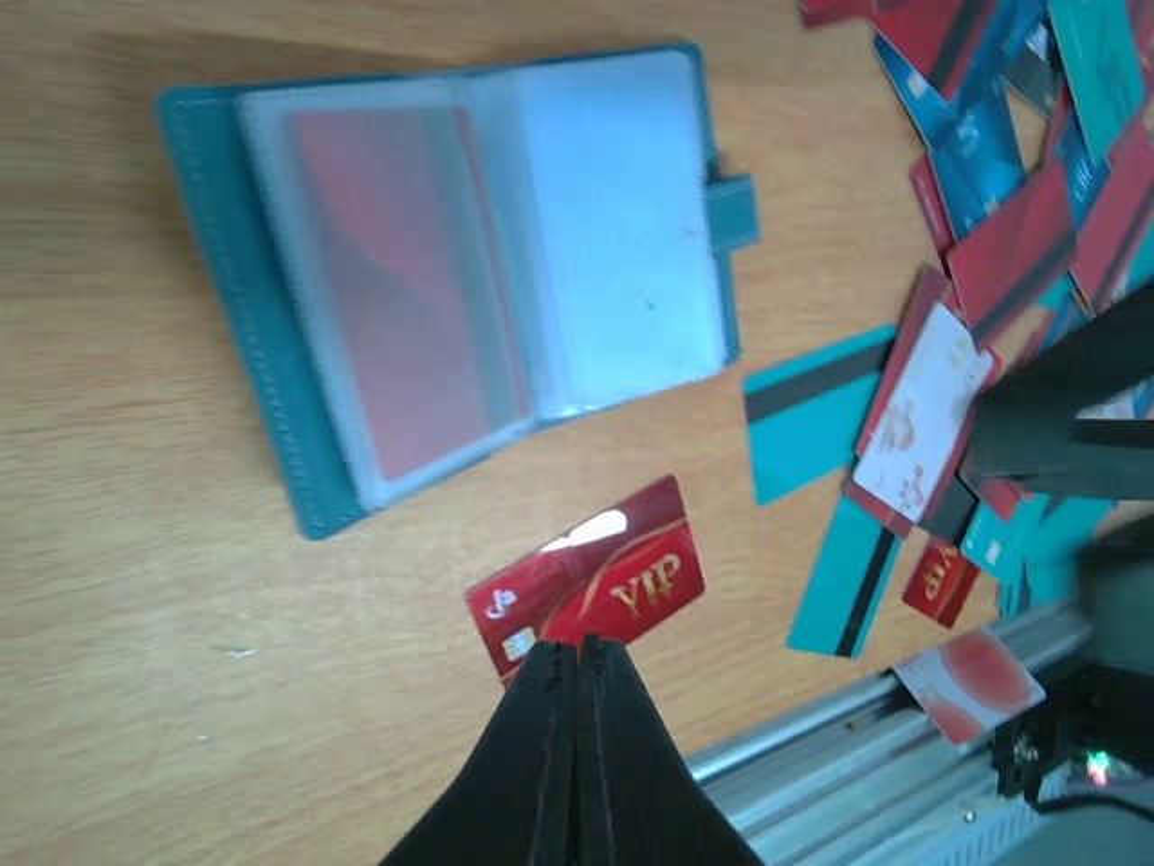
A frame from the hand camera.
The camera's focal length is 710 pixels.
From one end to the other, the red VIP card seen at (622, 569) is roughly eight centimetres.
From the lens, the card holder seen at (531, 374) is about twenty-one centimetres away.
